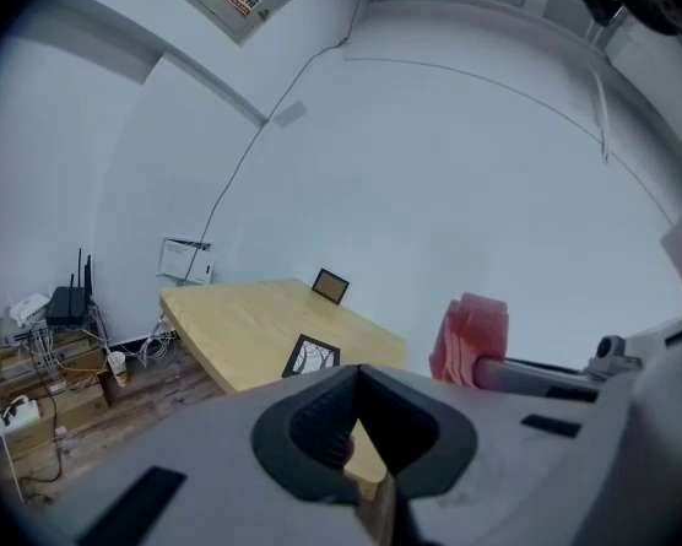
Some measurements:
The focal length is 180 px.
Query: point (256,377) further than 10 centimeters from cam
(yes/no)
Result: yes
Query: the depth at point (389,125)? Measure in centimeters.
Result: Maybe 73.4 centimeters.
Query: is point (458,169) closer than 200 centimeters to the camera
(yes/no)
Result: yes
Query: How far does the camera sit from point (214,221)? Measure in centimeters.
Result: Looks like 96.2 centimeters.
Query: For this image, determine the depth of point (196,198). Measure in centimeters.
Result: Approximately 81.1 centimeters.
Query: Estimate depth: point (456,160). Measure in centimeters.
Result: That's 63.0 centimeters.
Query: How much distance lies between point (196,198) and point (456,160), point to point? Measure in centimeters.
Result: About 127.0 centimeters apart.
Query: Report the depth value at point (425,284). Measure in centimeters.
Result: It's about 69.1 centimeters away.
